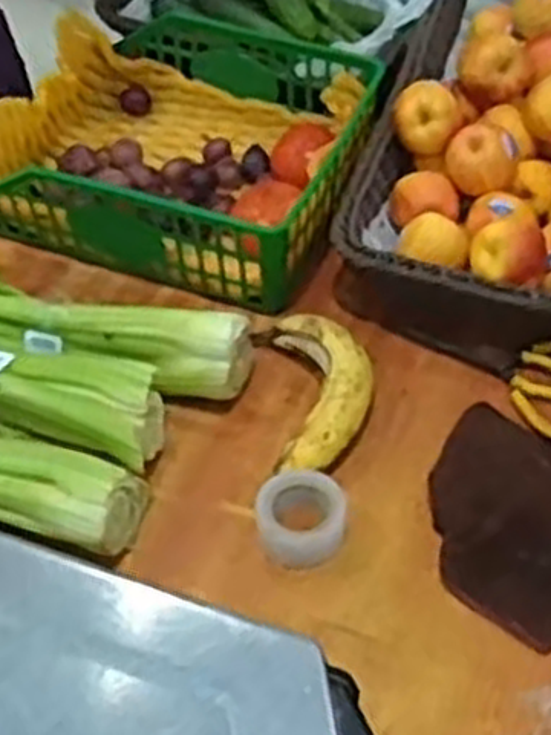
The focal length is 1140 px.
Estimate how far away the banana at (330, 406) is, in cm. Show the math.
Edge pixels: (312, 314), (312, 470)
Real span: about 11.4 cm
Apparent span = 470 - 314 = 156 px
Depth = focal length * real span / apparent span = 1140 * 11.4 / 156 = 83.3 cm
